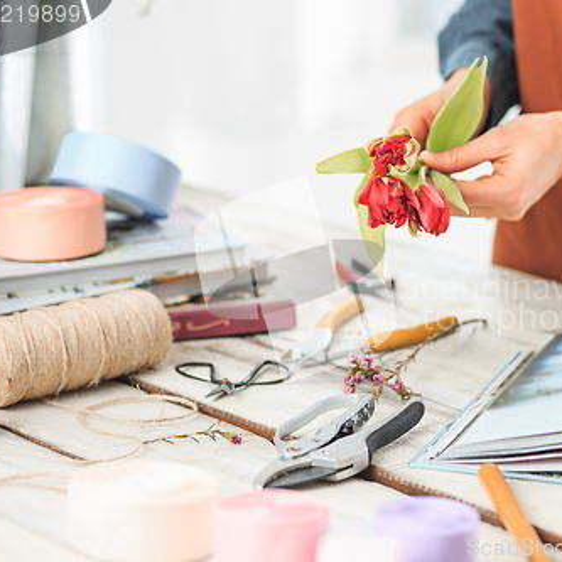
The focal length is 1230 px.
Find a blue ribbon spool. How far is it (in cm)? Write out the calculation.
Pixel: (118, 172)
Endpoints: (58, 151), (176, 194)
Size in the image = √((176 - 58)² + (194 - 151)²) = 126 px
Actual size ≈ 13.3 cm
Depth = focal length × actual size / size in the image = 1230 × 13.3 / 126 = 129.8 cm
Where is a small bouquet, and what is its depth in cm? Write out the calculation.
Pixel: (407, 174)
Endpoints: (362, 237), (486, 61)
Size in the image = √((486 - 362)² + (237 - 61)²) = 215 px
Actual size ≈ 18.8 cm
Depth = focal length × actual size / size in the image = 1230 × 18.8 / 215 = 107.6 cm
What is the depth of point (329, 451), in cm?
93.3
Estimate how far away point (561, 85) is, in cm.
142.1
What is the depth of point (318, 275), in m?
1.199
